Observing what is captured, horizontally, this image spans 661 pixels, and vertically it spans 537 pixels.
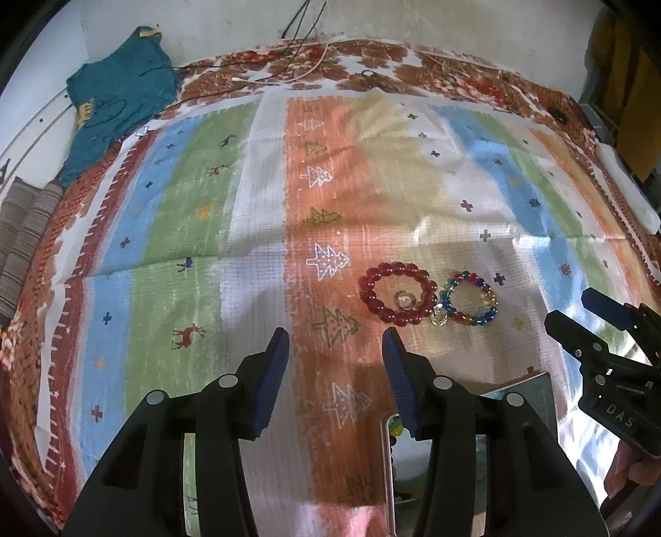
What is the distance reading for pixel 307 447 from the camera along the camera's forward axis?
6.23 inches

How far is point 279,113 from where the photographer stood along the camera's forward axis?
1.280 ft

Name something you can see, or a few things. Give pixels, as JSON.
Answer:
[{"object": "multicoloured bracelet", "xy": [471, 298]}, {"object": "tin", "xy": [533, 384]}, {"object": "red bracelet", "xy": [398, 293]}]

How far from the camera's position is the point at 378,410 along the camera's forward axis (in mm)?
187

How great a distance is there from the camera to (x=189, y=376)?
0.184 meters

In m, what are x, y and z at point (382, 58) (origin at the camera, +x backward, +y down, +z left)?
(-0.540, -0.631, -0.141)

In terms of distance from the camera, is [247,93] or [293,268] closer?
[293,268]

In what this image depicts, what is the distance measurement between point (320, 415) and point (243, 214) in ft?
0.743

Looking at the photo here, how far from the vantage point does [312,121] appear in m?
0.377

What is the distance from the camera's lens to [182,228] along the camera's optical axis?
26.4cm

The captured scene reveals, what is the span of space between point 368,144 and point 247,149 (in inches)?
7.23

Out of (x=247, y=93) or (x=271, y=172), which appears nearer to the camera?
(x=271, y=172)

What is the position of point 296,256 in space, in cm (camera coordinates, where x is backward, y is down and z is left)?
(-24.7, -1.5, 3.7)

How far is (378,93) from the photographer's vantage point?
442 mm

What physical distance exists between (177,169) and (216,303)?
0.254 metres

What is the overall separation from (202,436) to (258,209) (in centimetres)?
26.5

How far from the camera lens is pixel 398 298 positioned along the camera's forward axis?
23.6cm
